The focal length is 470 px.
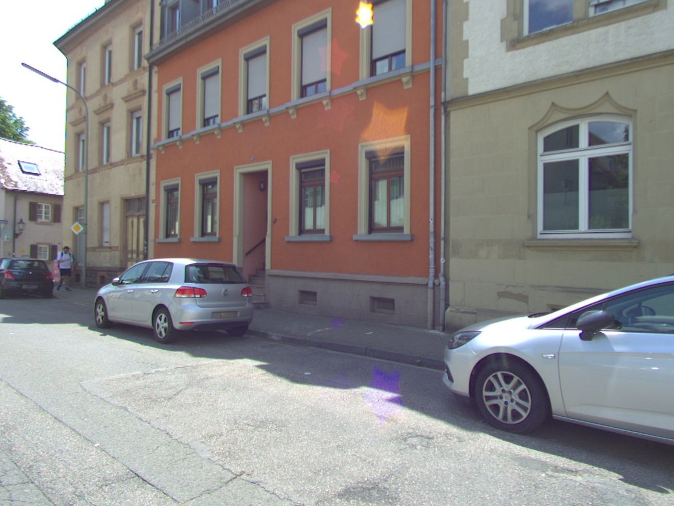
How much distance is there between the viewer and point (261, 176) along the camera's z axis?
14.0 meters

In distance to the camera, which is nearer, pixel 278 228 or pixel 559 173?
pixel 559 173

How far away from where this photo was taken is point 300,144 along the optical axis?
1171 cm

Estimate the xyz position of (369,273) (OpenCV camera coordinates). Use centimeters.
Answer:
(71, 44, 1028)

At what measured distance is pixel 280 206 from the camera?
39.9 ft

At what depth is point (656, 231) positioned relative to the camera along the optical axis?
6.64 m

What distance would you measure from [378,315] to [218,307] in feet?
11.5

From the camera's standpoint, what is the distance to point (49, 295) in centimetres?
1743

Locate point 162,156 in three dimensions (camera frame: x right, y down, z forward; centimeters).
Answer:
(-611, -331, 1633)

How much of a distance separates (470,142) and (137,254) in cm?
1394

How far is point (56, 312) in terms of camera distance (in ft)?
42.4

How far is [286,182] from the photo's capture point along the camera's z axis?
12.1m

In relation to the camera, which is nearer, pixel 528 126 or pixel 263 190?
pixel 528 126

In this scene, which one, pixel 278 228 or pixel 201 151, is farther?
pixel 201 151

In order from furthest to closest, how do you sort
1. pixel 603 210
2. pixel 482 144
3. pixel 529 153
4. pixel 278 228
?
pixel 278 228, pixel 482 144, pixel 529 153, pixel 603 210

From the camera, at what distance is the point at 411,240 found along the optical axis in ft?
31.4

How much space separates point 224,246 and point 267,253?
4.22ft

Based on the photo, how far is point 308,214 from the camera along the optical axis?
12.2 m

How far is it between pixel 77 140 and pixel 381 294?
18468 millimetres

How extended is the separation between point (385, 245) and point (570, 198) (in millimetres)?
3681

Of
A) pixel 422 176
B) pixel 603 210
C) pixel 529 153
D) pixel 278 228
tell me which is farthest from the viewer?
pixel 278 228

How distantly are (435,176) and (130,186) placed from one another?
13237mm

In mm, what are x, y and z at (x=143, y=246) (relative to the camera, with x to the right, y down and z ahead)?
(-7301, -236, 17632)
